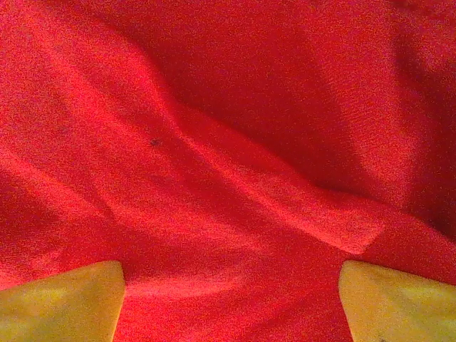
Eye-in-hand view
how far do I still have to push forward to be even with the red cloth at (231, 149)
0.5 cm
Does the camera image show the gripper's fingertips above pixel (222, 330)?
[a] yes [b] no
a
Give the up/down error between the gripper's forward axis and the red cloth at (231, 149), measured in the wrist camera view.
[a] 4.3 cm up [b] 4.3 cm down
a
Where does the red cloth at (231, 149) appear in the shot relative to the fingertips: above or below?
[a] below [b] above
b
